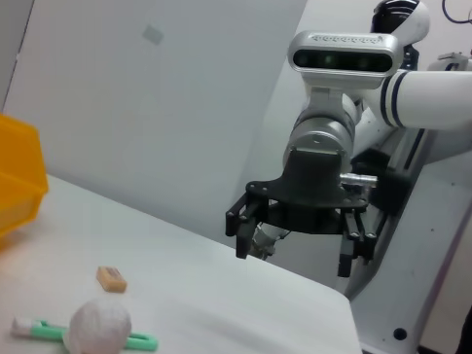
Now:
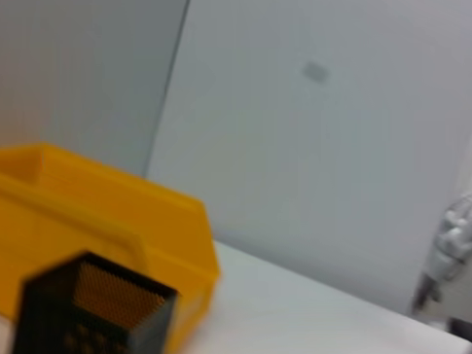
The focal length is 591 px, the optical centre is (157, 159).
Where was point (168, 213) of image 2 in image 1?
[5, 136]
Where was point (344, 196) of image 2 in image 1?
[172, 144]
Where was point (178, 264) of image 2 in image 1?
[11, 180]
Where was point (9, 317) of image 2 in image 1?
out of view
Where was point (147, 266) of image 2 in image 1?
out of view
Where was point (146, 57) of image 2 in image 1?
[0, 7]
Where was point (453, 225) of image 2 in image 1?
hidden
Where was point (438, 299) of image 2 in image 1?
[273, 256]
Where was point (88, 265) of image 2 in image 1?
out of view
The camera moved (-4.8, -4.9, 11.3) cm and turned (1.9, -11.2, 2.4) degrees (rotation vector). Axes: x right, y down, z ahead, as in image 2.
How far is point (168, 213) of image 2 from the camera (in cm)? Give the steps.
In image 1: (5, 136)
Lens distortion: small
Corrected for the turn = (5, 136) rotated by (-1.9, 11.2, -2.4) degrees = (123, 160)
Parallax in y = 160 - 213 = -53 px
Pixels from centre = 160 - 159 = 1 px
Depth = (focal length * move down - pixels from centre * move ahead) / parallax = (591 * (-4.9) - 1 * 11.3) / (-53) = (-2895.9 - 11.3) / (-53) = -2907.2 / (-53) = 54.9 cm
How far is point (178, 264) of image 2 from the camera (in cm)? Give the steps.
In image 1: (11, 180)
Lens distortion: small
Corrected for the turn = (11, 180) rotated by (-1.9, 11.2, -2.4) degrees = (131, 202)
Parallax in y = 202 - 264 = -62 px
Pixels from centre = 202 - 159 = 43 px
Depth = (focal length * move down - pixels from centre * move ahead) / parallax = (591 * (-4.9) - 43 * 11.3) / (-62) = (-2895.9 - 485.9) / (-62) = -3381.8 / (-62) = 54.5 cm
